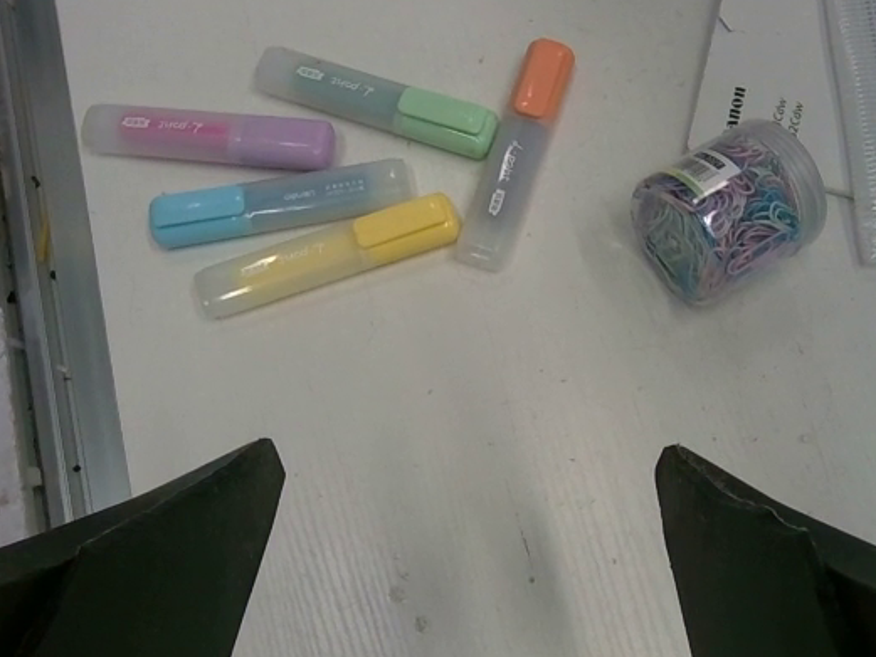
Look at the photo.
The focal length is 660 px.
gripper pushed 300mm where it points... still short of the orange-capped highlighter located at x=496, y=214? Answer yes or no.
no
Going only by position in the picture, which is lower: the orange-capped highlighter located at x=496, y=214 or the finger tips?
the finger tips
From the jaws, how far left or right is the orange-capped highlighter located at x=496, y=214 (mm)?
right 6mm
